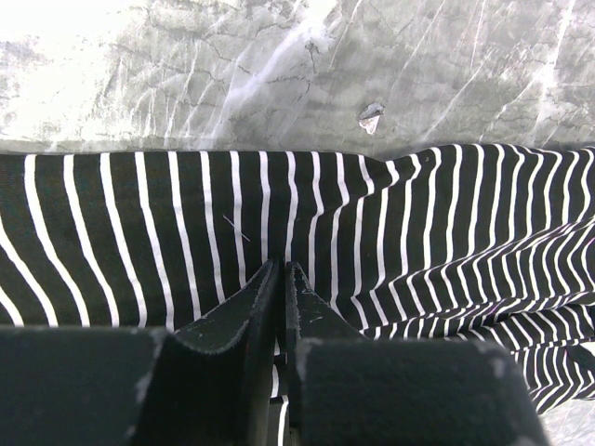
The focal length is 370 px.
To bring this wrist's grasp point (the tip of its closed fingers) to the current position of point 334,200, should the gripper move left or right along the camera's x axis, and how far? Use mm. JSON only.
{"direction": "right", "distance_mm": 21}

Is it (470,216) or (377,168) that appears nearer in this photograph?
(377,168)

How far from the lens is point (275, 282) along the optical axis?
0.427ft

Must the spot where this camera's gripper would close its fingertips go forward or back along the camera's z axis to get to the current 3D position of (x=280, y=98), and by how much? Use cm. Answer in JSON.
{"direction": "back", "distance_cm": 2.2}

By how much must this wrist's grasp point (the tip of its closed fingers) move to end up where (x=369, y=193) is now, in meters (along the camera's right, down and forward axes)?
(0.036, -0.031, 0.001)

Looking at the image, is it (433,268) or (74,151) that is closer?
(74,151)

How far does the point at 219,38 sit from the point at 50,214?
0.08m

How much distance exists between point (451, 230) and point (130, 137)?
5.47 inches

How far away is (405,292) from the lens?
0.17 meters

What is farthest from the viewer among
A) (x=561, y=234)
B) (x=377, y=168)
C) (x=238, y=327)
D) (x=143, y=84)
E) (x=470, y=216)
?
(x=561, y=234)

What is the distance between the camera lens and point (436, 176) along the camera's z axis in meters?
0.16

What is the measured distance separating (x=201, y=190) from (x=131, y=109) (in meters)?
0.03

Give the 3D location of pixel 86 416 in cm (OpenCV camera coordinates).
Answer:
(-1.7, 1.6, 3.0)

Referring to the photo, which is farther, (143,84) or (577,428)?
(577,428)

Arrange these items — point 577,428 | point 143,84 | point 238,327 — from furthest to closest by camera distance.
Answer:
point 577,428, point 143,84, point 238,327

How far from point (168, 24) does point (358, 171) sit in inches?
3.24

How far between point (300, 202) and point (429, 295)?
0.09m

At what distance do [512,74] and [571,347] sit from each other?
18.9 centimetres

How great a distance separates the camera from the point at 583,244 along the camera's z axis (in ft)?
0.68

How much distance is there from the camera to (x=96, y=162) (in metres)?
0.12

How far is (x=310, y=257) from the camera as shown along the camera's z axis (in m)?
0.15

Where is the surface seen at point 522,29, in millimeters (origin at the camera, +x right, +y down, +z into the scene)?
(92, -80, 147)

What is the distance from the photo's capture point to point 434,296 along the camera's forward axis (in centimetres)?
17.8

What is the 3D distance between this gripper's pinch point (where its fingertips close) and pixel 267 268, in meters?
0.02

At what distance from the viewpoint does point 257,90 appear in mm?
124

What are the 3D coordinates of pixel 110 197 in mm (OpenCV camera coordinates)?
(-62, -9, 120)

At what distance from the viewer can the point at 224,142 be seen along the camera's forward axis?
0.417ft
